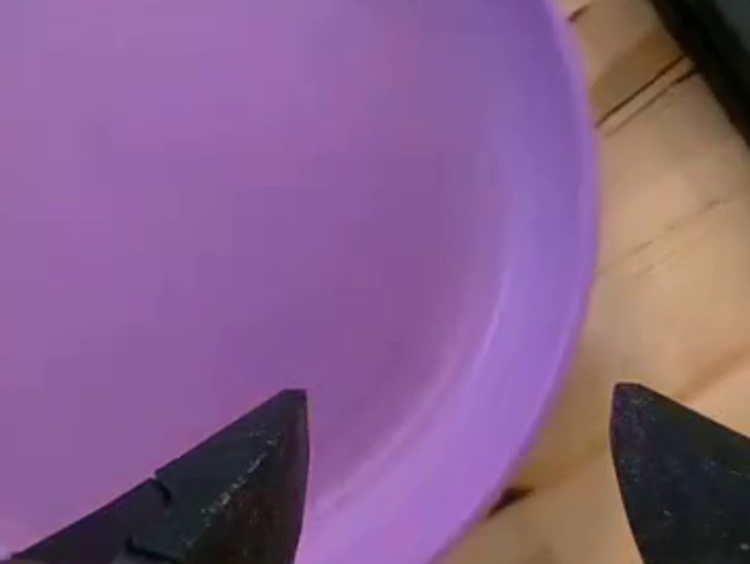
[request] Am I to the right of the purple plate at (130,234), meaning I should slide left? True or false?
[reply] True
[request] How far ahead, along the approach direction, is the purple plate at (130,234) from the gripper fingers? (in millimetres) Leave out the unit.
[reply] 63
